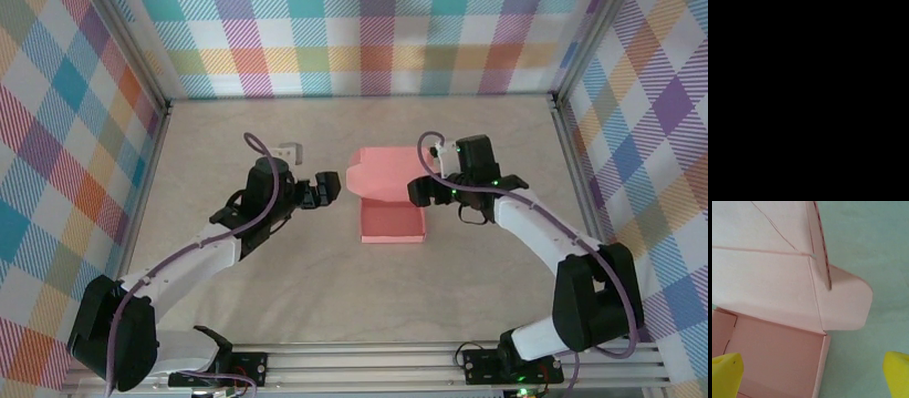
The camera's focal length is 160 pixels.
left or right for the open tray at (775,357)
left
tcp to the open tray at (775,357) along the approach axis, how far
~9.1 centimetres
